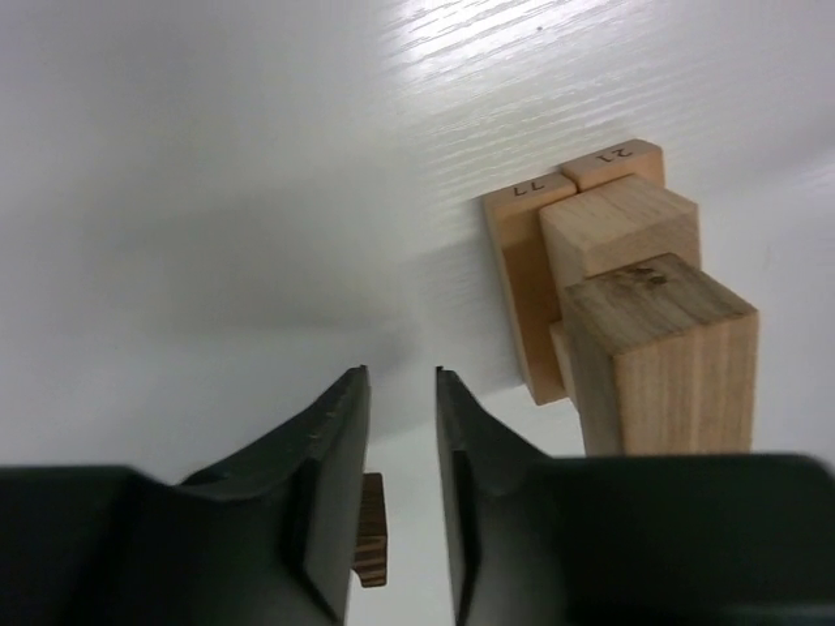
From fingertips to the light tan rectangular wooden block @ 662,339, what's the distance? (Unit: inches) 3.0 inches
